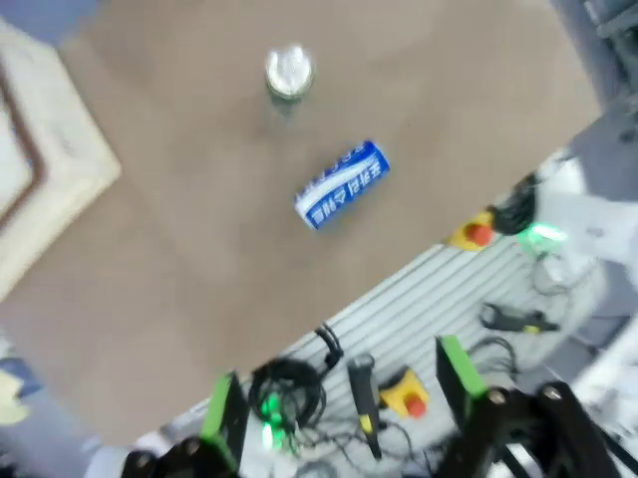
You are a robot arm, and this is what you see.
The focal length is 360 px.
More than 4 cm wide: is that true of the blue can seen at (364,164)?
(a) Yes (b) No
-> (a)
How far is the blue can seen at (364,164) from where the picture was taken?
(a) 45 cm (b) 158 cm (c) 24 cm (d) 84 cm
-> (a)
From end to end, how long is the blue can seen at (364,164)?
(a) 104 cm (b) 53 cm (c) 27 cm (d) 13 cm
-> (d)
